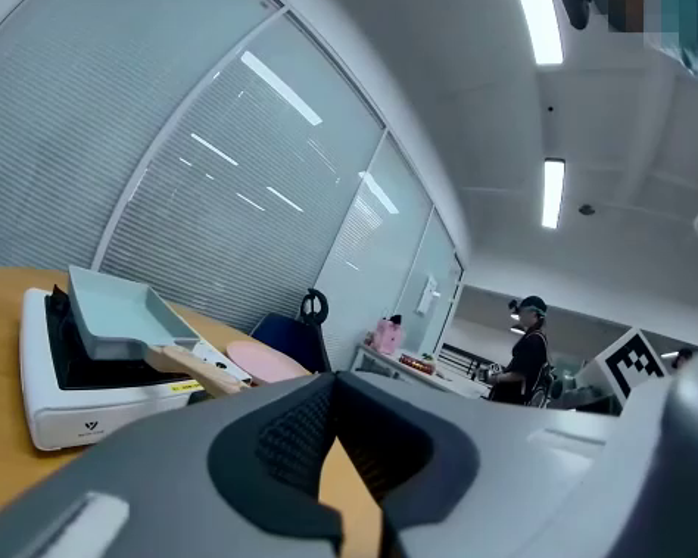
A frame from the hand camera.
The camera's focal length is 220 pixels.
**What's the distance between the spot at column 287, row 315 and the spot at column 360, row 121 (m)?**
1.389 meters

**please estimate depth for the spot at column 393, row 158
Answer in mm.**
1669 millimeters

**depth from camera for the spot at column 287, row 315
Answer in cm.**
129.9 centimeters

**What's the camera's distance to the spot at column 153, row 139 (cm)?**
60.7 centimeters

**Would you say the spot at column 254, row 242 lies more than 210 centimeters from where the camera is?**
no

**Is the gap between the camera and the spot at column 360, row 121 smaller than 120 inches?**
yes

